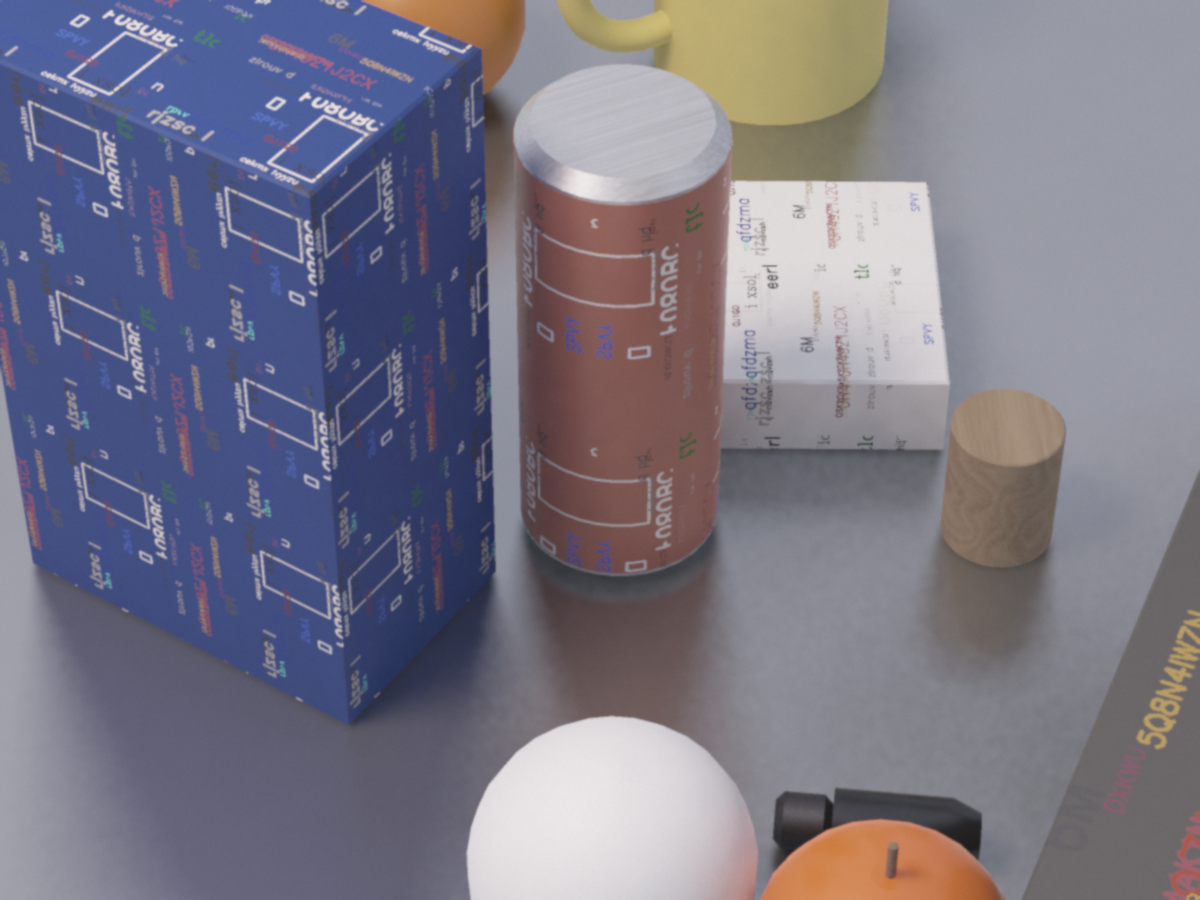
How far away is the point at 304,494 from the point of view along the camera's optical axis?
772 mm

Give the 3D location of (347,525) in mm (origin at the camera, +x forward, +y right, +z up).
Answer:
(778, -60, -18)

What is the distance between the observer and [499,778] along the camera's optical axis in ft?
2.43

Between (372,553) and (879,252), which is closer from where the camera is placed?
(372,553)

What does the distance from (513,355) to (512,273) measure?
0.118 feet

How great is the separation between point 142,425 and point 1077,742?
246 mm

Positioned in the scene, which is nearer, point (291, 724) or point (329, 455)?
point (329, 455)

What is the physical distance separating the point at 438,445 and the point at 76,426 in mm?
91

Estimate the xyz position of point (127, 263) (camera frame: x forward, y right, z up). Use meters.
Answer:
(0.757, -0.110, 0.043)

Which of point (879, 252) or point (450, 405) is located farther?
point (879, 252)

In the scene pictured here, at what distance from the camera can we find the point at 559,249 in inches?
30.90

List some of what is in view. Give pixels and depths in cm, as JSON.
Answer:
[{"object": "box", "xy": [833, 318], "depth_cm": 89.7}]

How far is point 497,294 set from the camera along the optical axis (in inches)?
37.16

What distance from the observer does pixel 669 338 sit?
2.630 feet

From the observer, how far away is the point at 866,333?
89.3 centimetres

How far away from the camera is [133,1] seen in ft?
2.48

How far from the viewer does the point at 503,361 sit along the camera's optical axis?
92.3 cm

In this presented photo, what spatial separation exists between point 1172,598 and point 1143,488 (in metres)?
0.17
